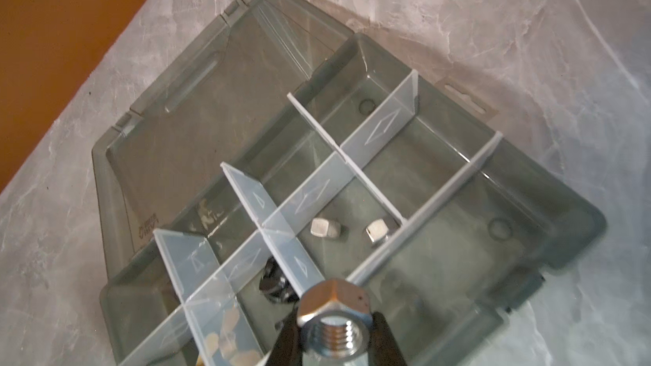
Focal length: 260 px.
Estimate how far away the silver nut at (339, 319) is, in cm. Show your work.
True span ~ 2.3 cm
Endpoints: (297, 312), (371, 325)
Apparent span = sqrt((371 - 297)**2 + (325 - 312)**2) = 75 px
Distance from the camera = focal length * true span / apparent span = 260 * 2.3 / 75 = 8.0 cm
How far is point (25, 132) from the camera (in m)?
0.397
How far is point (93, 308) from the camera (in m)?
0.279
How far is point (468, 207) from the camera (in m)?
0.194
